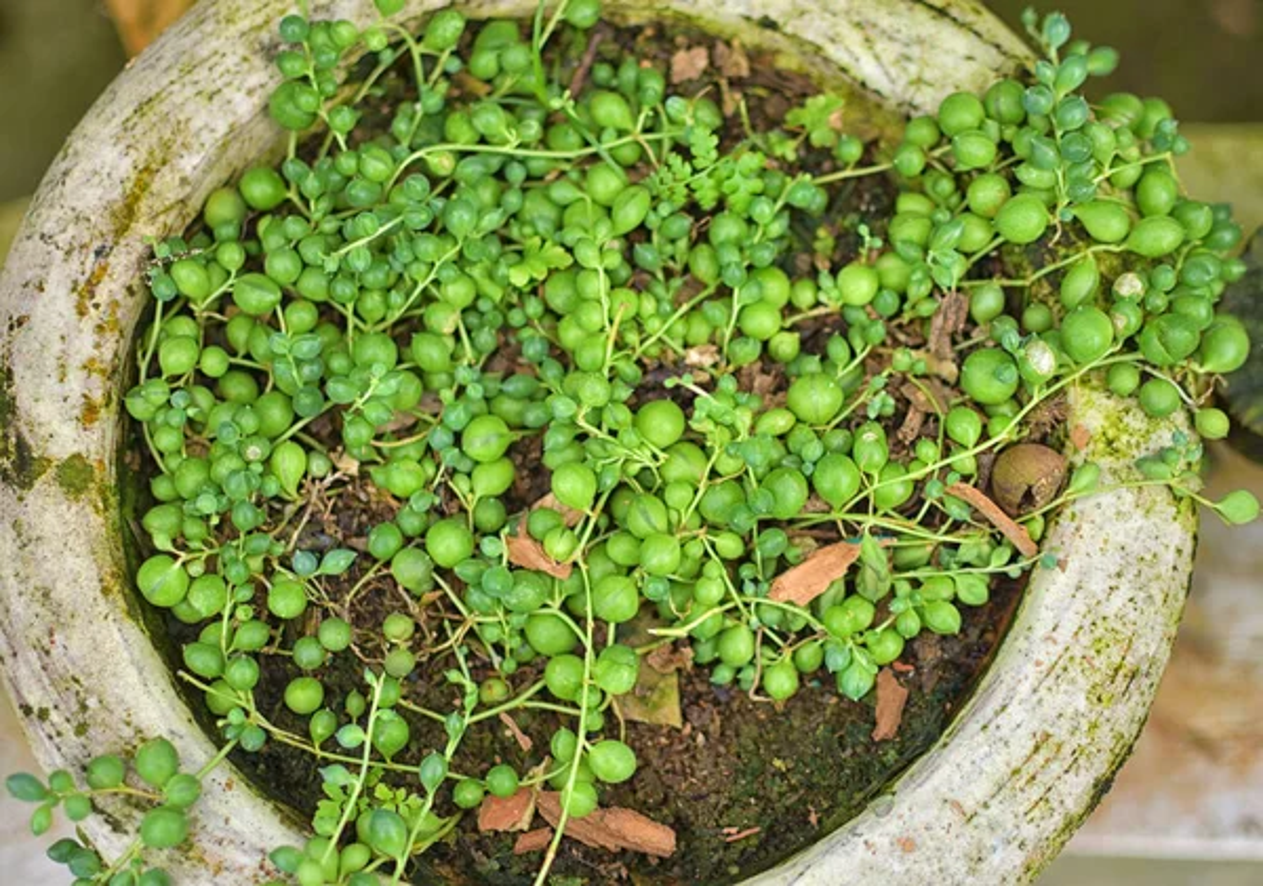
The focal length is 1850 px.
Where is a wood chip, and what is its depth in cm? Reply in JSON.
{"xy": [611, 828], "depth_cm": 29.2}
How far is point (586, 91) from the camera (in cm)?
31.7
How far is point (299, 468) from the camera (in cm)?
29.4
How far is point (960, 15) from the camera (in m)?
0.303
